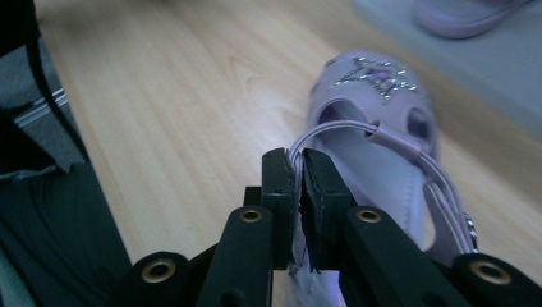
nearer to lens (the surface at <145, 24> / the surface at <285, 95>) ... the surface at <285, 95>
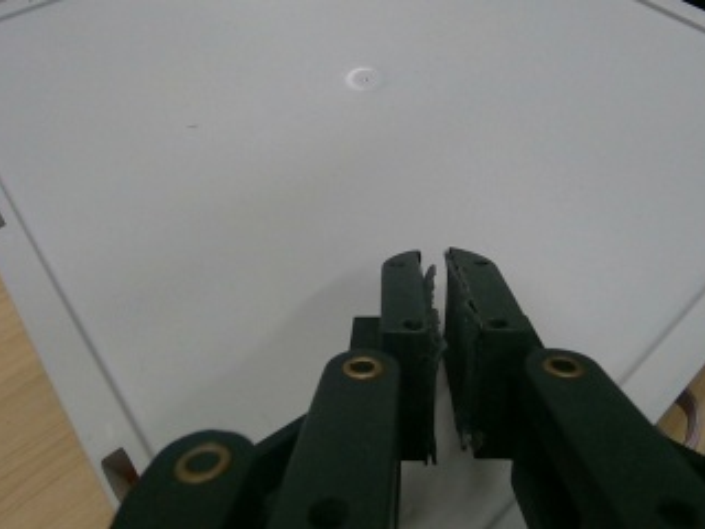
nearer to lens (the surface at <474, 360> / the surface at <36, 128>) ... the surface at <474, 360>
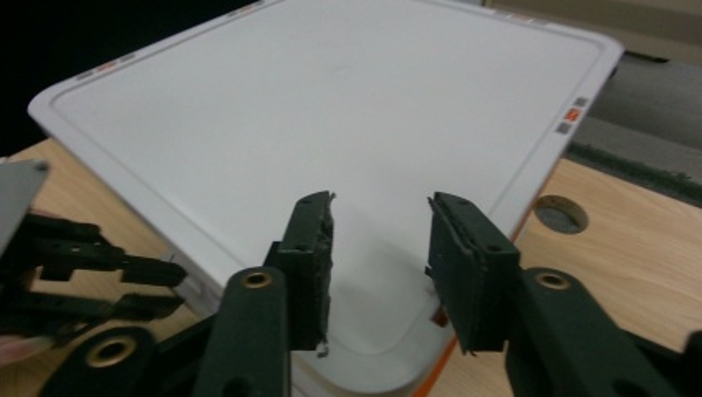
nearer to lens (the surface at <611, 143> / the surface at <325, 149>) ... the surface at <325, 149>
